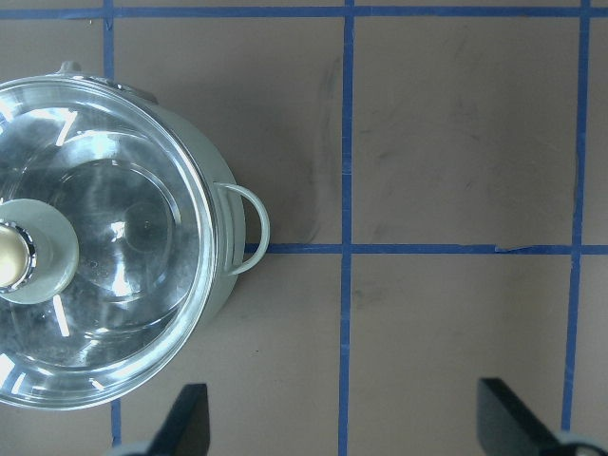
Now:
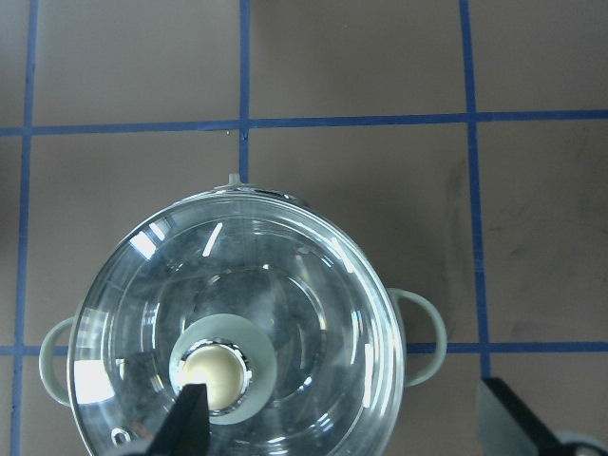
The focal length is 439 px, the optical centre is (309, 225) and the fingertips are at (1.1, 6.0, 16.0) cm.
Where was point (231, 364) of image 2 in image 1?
[18, 246]
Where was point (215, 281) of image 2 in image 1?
[70, 172]
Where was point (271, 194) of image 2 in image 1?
[95, 81]
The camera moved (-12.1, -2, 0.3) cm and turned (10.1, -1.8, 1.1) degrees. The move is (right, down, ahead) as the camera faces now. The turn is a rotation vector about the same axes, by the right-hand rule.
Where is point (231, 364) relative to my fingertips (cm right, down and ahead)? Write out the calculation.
In image 1: (18, 246)
Lens distortion: small
With the camera's turn undone = (18, 246) rotated by (-10.1, 1.8, -1.1) degrees = (32, 329)
Shift in x = 32 − 231 = -199 px
Pixels from centre = 32 − 309 = -277 px
Depth = (focal length × move right − pixels from centre × move ahead) ÷ shift = (439 × (-12.1) − (-277) × 0.3) ÷ (-199) = (-5311.9 − (-83.1)) ÷ (-199) = -5228.8 ÷ (-199) = 26.3 cm
Right of the camera = (x − centre x) × depth ÷ focal length = (231 − 309) × 26.3 ÷ 439 = -4.7 cm
Down from the camera = (y − centre y) × depth ÷ focal length = (364 − 225) × 26.3 ÷ 439 = 8.3 cm
Offset = (right, down, depth) − fingertips = (-4.7, 8.3, 26.3) − (1.1, 6.0, 16.0) = (-5.8, 2.3, 10.3) cm
Between the fingers? no
